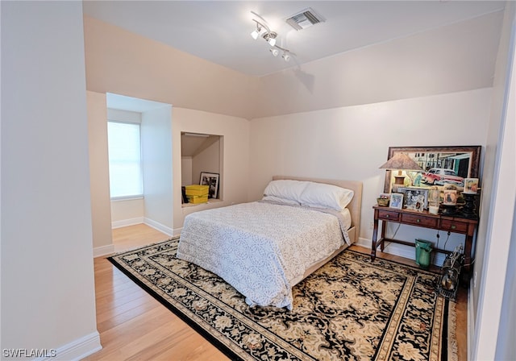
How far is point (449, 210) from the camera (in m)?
2.658
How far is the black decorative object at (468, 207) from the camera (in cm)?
254.5
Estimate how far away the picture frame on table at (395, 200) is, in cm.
303.7
